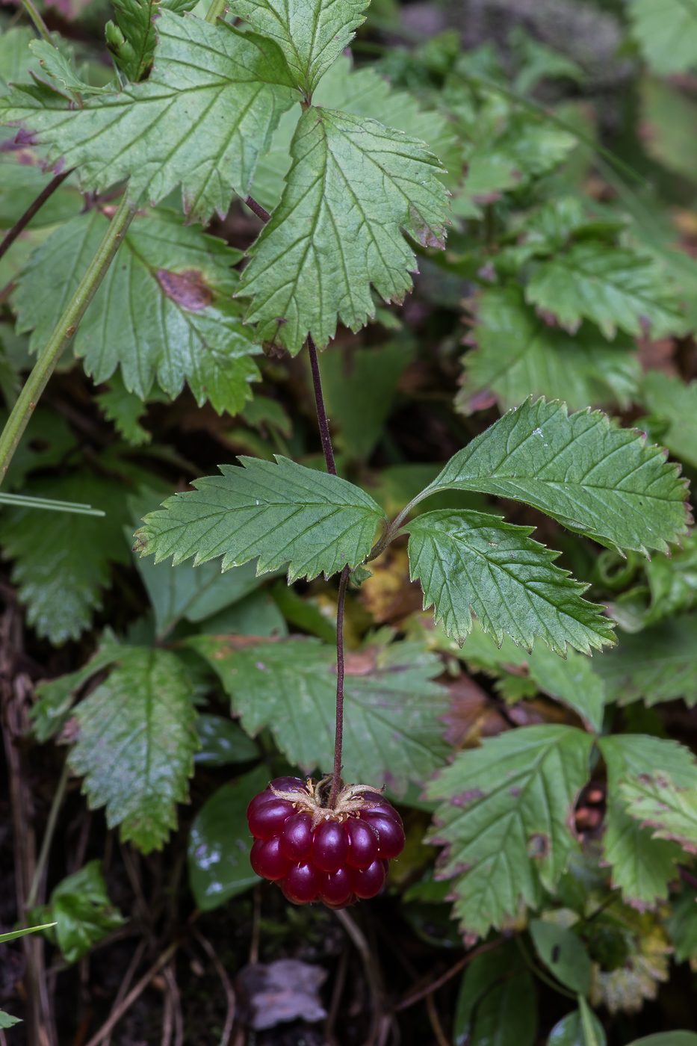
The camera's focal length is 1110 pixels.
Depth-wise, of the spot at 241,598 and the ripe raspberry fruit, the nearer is the ripe raspberry fruit.
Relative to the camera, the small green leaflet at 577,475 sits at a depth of 12.8 cm.
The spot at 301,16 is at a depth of 12.3 cm.
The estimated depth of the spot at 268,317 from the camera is 12.3 cm.
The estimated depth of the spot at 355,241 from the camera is 12.4 cm.
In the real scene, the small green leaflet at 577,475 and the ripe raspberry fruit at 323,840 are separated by 5.0 cm, point to point.
